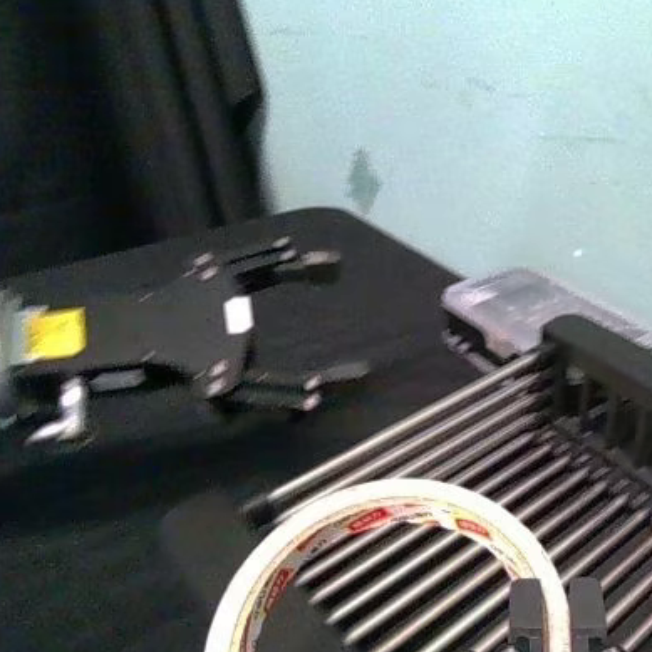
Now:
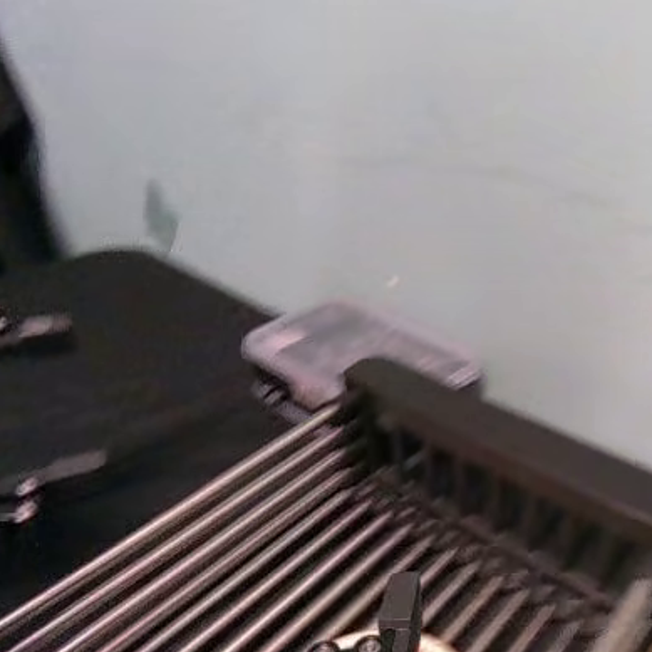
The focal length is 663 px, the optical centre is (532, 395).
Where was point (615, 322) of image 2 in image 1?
out of view
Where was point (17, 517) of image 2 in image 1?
[306, 405]
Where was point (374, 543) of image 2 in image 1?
[554, 481]
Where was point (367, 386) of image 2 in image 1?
[564, 340]
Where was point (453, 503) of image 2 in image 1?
[627, 455]
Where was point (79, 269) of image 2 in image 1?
[292, 223]
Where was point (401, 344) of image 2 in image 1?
[582, 310]
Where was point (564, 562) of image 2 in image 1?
out of view
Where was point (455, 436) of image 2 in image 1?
[643, 391]
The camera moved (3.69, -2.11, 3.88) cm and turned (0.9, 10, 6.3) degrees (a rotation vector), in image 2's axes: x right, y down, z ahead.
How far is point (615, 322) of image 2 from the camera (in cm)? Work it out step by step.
Same point in image 1: out of view, so can't triangulate
Depth ≈ 38.8 cm
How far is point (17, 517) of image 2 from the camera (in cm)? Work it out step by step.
Same point in image 1: (306, 405)
Lens distortion: too large to triangulate
Depth ≈ 24.7 cm
